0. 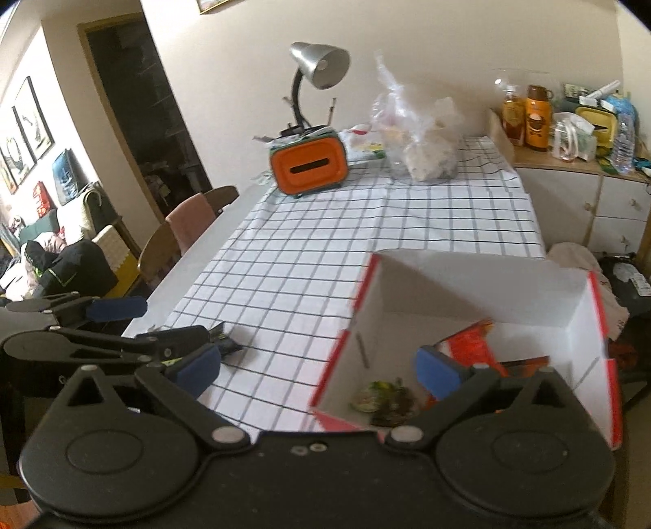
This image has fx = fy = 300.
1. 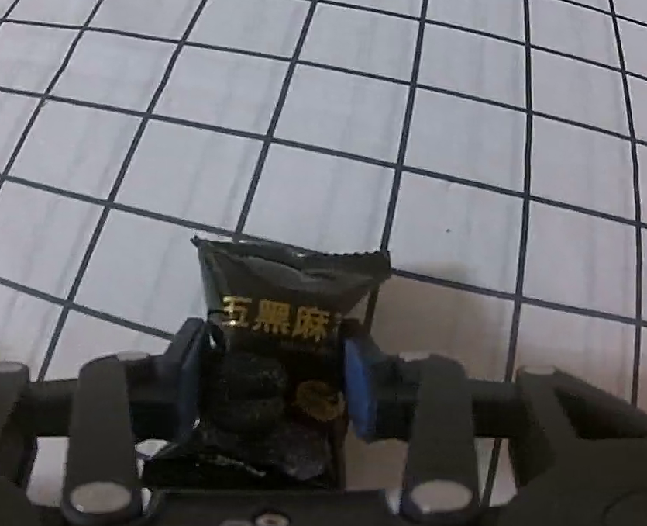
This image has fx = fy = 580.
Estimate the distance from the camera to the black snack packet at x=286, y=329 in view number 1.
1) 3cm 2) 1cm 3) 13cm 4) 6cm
3
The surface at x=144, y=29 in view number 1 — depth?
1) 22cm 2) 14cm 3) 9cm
1
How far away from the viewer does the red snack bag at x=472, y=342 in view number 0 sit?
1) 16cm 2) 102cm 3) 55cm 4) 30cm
4
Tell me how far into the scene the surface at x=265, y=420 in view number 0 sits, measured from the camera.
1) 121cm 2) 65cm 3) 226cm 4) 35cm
4
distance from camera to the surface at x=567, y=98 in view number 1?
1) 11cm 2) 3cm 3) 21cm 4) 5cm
3
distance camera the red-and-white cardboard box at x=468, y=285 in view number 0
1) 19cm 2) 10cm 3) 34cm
3
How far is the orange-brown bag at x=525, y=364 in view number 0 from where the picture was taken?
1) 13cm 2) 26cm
2
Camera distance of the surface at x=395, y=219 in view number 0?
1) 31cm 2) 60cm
2
